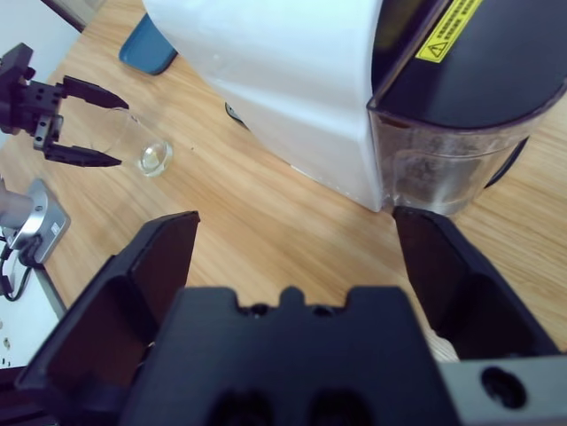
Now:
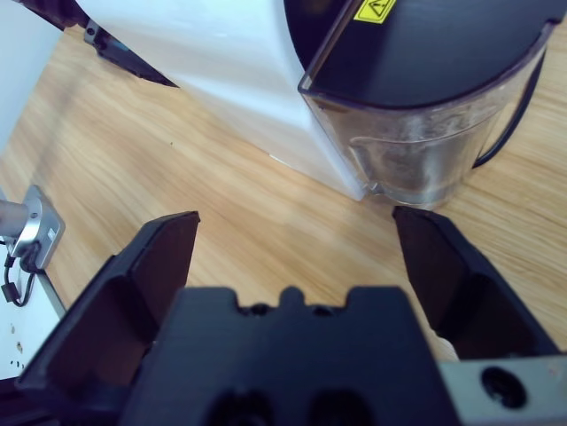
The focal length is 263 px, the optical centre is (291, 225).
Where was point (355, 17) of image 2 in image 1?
[416, 56]
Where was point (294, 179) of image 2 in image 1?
[314, 189]
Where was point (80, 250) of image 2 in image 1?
[85, 246]
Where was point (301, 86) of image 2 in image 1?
[370, 104]
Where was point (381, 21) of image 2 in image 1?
[438, 61]
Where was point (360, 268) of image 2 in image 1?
[374, 274]
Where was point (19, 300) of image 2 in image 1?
[11, 294]
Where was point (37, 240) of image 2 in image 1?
[39, 233]
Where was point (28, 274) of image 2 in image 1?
[25, 268]
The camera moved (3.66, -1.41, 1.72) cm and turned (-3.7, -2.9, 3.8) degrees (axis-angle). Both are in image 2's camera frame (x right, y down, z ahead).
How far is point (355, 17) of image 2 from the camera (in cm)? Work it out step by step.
Match in image 1: (416, 56)
Lens distortion: small
With the camera's turn undone = (416, 56) rotated by (3.7, 2.9, -3.8) degrees = (426, 17)
Shift in x = 426 - 355 = 71 px
Pixels from centre = 426 - 291 = 135 px
Depth = (focal length * move right - pixels from centre * move ahead) / shift = (263 * 3.66 - 135 * 1.72) / 71 = (962.58 - 232.2) / 71 = 730.38 / 71 = 10.3 cm
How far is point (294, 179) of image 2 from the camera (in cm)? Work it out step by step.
Match in image 1: (314, 189)
Lens distortion: small
With the camera's turn undone = (314, 189) rotated by (3.7, 2.9, -3.8) degrees = (325, 169)
Shift in x = 325 - 294 = 31 px
Pixels from centre = 325 - 291 = 34 px
Depth = (focal length * move right - pixels from centre * move ahead) / shift = (263 * 3.66 - 34 * 1.72) / 31 = (962.58 - 58.48) / 31 = 904.1 / 31 = 29.2 cm
